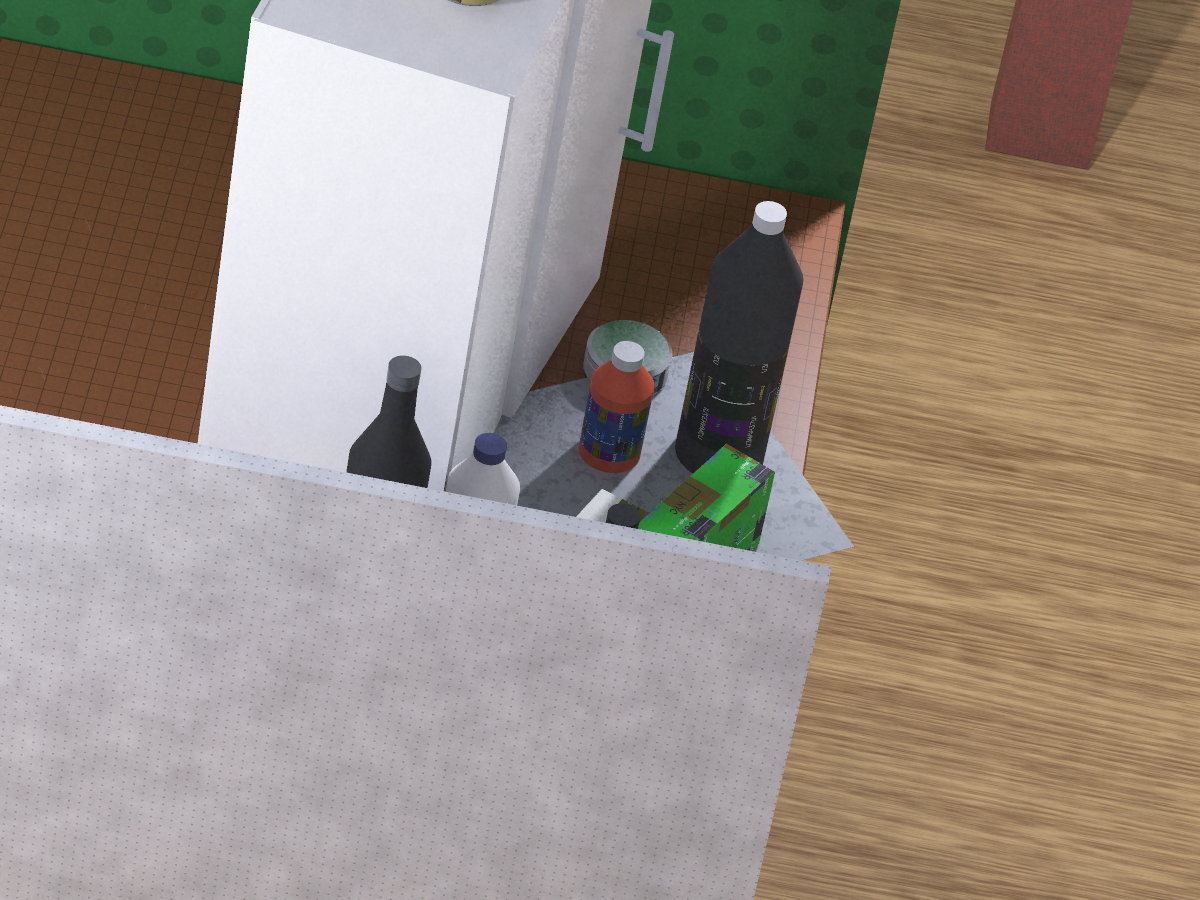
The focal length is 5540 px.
Pixel column 748, row 506 and the bottle @ column 617, row 411 are 0.6 ft apart.
From pixel column 445, row 622 to pixel column 707, row 571 it is 0.8 ft.
Seen from the camera, pixel column 748, row 506 lies at a depth of 17.2 ft.
Straight-line distance, pixel column 733, row 540 to pixel column 242, row 609: 2.1 ft.
Pixel column 307, row 22 appears at a camera distance of 16.1 ft.
